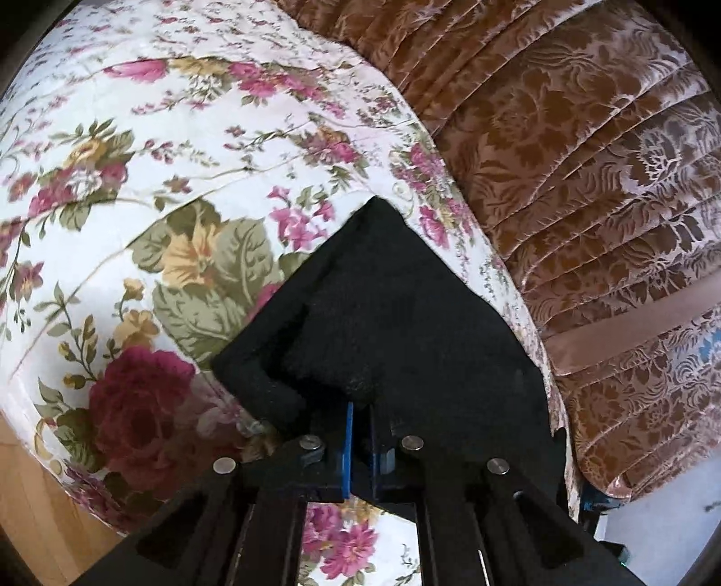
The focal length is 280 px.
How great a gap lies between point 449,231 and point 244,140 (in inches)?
11.07

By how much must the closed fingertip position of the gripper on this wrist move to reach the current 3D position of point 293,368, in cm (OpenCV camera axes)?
(-3.2, -0.7, 0.1)

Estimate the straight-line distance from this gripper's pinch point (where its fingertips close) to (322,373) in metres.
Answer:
0.02

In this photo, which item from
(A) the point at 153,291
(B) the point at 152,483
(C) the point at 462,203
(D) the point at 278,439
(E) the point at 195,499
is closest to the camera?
(E) the point at 195,499

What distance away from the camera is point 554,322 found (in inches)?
22.24

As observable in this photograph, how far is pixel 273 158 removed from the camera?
0.18 m

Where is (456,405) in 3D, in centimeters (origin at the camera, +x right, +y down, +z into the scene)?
(7.9, 7.5, 20.4)

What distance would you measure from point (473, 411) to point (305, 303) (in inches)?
6.76

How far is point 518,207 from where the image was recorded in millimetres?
432

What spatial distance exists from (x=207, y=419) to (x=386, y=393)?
10.7 cm

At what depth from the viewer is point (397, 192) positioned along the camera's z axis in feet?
0.97

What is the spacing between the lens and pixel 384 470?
0.222ft

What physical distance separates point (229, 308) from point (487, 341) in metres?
0.25

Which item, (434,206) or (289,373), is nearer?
(289,373)

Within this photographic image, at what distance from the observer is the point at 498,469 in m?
0.06

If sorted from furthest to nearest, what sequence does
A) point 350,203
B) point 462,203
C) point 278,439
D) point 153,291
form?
point 462,203, point 350,203, point 278,439, point 153,291

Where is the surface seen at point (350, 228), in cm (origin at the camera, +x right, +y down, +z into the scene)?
(-0.6, -6.6, 21.2)

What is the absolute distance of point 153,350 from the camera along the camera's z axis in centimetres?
8.9

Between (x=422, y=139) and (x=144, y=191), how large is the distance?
1.467ft

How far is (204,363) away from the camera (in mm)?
105

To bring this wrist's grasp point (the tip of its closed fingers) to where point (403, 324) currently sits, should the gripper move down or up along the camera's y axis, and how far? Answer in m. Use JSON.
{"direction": "up", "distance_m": 0.026}

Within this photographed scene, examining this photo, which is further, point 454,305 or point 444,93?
point 444,93

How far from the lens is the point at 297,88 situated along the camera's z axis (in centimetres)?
22.6

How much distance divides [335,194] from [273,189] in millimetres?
65

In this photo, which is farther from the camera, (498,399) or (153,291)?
(498,399)

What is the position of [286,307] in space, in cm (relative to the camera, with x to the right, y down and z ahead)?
(-3.9, -0.3, 14.6)

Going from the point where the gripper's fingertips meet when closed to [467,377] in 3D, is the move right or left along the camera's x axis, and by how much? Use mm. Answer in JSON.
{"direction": "right", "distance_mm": 96}
